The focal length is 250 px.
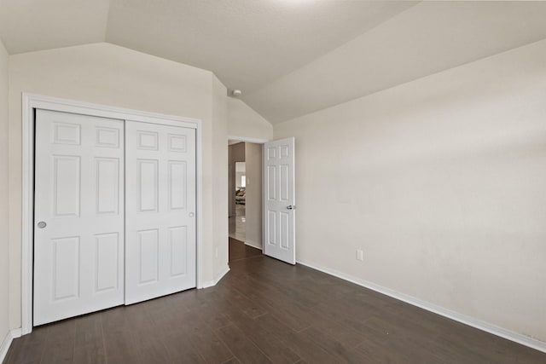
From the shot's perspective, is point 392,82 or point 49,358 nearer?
point 49,358

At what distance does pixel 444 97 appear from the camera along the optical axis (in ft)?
8.28

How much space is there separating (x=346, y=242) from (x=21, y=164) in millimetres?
3595

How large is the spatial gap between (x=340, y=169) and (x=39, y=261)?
3460 millimetres

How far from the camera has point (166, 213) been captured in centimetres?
297

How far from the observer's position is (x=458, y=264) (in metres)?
2.44

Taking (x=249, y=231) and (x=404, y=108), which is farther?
(x=249, y=231)

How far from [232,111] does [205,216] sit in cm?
192

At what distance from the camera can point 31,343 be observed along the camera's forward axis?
2.07 m

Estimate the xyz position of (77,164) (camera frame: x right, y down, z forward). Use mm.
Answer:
(-1911, -167, 2475)

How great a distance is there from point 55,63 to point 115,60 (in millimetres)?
504

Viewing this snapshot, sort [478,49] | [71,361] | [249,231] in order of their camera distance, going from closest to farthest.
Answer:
[71,361] < [478,49] < [249,231]

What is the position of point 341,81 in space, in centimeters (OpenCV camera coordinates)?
(85, -125, 314)

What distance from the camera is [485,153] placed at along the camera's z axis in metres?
2.28

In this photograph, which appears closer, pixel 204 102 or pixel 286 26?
pixel 286 26

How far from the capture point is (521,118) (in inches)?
82.5

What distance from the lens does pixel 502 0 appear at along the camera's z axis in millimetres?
1816

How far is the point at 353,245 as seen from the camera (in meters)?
3.40

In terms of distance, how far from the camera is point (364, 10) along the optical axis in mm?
2109

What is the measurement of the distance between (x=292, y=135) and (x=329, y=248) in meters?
1.96

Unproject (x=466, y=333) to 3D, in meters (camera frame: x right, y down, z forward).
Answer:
(1.69, 1.33, 2.22)

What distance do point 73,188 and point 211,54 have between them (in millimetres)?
1984

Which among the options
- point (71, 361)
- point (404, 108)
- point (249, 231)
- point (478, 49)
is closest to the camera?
point (71, 361)
